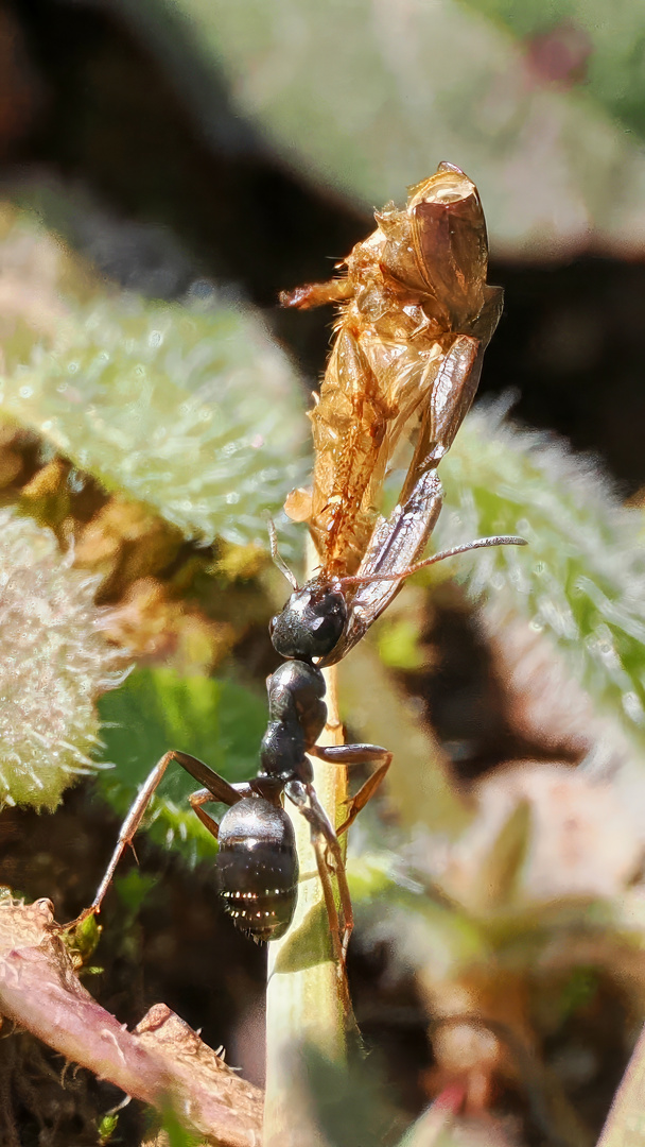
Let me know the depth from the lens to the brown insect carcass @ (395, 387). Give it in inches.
0.9 in or so.

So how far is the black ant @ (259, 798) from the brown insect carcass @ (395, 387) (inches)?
About 0.3 in.

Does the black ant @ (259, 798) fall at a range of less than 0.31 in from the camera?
No

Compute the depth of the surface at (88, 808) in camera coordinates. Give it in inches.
The depth is 0.9 in.

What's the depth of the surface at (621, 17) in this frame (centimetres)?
The depth is 2.8 cm.

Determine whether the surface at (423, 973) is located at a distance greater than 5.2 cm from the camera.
No

